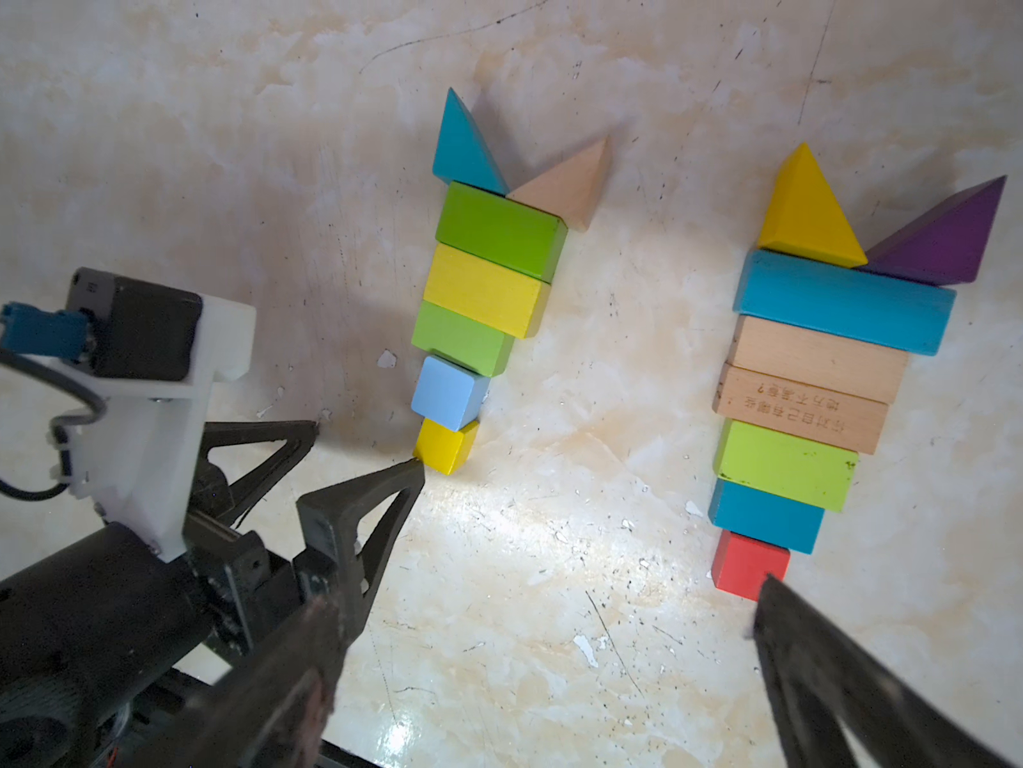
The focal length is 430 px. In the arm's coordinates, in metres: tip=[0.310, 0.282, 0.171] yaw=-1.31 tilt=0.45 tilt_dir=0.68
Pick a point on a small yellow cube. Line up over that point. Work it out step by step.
Small yellow cube: at (444, 446)
Spot straight below the gripper: (604, 447)
Gap right in the picture ≈ -0.087 m
Gap up in the picture ≈ 0.003 m
Picture right, in the arm's axes = (cos(yaw), sin(yaw)) = (cos(-1.31), sin(-1.31)) = (0.258, -0.966)
Picture up, in the arm's axes = (-sin(yaw), cos(yaw)) = (0.966, 0.258)
Move = gap right × picture right + gap up × picture up = -0.087 × (0.258, -0.966) + 0.003 × (0.966, 0.258) = (-0.020, 0.085) m
New position = tip + move = (0.310, 0.282) + (-0.020, 0.085) = (0.290, 0.367) m
Length of the move = √((-0.020)² + 0.085²) = 0.087 m
Lined up before the move (within 0.02 m)? 0.087 ≥ 0.02, so no
